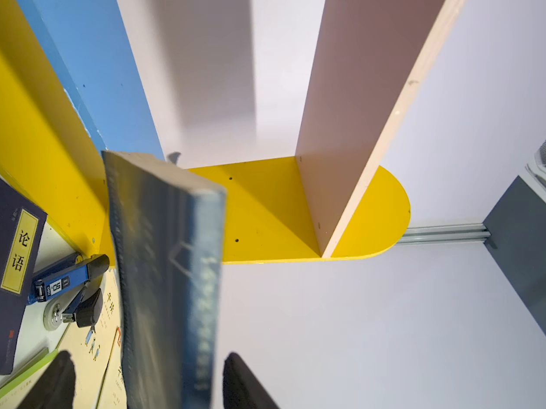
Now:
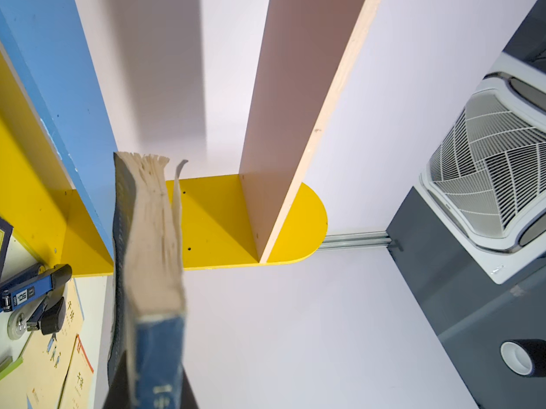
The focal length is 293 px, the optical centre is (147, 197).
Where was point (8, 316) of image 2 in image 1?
[44, 306]
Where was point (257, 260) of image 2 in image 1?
[319, 254]
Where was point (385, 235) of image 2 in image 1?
[482, 228]
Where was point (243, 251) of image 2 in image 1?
[302, 244]
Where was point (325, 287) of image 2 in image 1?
[401, 288]
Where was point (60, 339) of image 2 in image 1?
[100, 332]
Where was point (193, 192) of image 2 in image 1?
[240, 177]
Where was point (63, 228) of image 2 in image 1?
[102, 218]
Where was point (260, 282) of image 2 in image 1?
[324, 279]
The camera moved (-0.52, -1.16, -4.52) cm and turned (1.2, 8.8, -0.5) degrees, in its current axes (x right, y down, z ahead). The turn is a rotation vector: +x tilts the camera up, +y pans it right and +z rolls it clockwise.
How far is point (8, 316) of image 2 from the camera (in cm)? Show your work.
In image 1: (44, 306)
Lens distortion: small, but non-square pixels can throw off triangulation
Depth by eye ~ 44.2 cm
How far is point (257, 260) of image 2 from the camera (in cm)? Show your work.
In image 1: (319, 254)
Lens distortion: small
With the camera's turn undone = (319, 254) rotated by (-1.2, -8.8, 0.5) degrees = (263, 257)
Disparity in x = 263 - 257 = 6 px, too small to triangulate
Depth by eye ~ 53.9 cm
